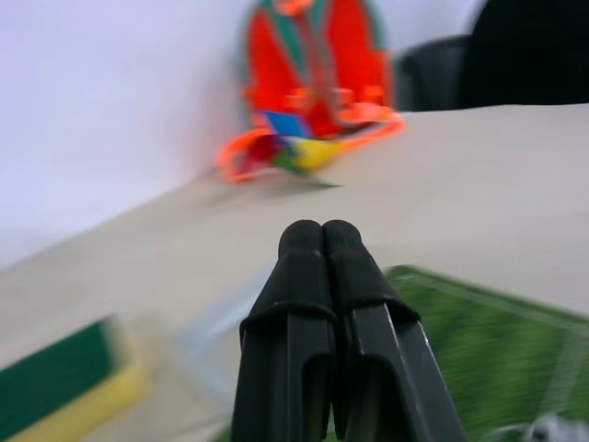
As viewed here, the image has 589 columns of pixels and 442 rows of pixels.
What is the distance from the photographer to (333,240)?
0.285 feet

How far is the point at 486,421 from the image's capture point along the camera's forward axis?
16.3 cm

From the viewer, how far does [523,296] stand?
23.1 cm

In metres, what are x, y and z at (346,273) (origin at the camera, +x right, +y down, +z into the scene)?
(0.010, 0.010, 0.072)

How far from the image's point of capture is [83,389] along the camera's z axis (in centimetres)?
21.0

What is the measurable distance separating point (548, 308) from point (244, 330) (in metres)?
0.225

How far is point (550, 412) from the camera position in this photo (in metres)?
0.161

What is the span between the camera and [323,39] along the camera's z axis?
551mm

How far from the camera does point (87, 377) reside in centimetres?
21.7

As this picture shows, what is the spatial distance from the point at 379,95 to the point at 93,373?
54.4 cm

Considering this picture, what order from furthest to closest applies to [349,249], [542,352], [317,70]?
[317,70] > [542,352] > [349,249]

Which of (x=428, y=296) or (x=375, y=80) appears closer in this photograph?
(x=428, y=296)

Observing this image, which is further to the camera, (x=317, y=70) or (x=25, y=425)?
(x=317, y=70)

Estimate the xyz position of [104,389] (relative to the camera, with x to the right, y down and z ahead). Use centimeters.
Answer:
(-11.3, 9.9, 21.4)

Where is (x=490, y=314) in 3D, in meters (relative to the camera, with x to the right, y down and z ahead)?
(0.121, 0.057, 0.221)

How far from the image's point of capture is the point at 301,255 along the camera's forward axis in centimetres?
7.6

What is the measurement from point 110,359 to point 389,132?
0.590m

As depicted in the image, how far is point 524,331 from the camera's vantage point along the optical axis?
205mm

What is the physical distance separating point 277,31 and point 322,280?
567 mm

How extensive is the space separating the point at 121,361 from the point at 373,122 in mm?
516

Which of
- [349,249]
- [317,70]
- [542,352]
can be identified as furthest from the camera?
[317,70]

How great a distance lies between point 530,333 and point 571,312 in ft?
0.106

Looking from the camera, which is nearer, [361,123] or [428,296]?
[428,296]
